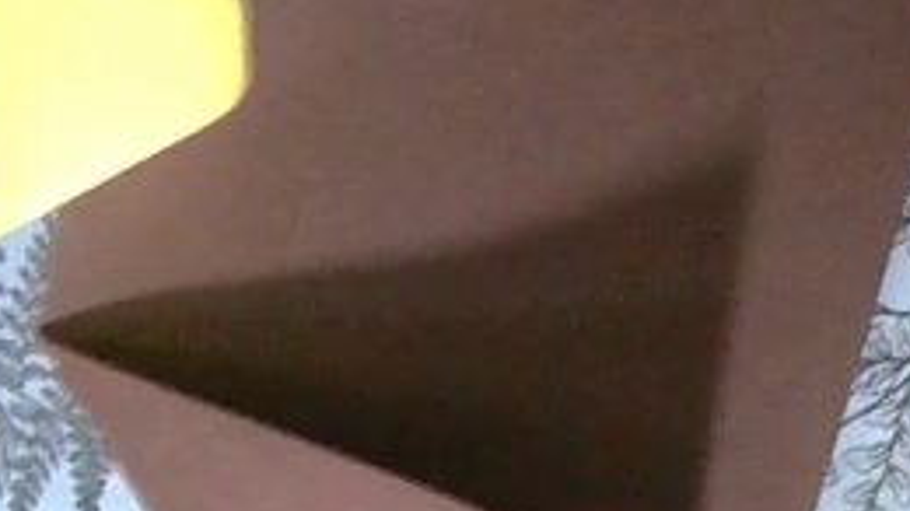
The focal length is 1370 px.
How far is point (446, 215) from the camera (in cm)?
16.2
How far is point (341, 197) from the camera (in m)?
0.16
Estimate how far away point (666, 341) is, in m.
0.16
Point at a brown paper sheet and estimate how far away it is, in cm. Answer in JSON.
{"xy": [463, 351], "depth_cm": 16.5}
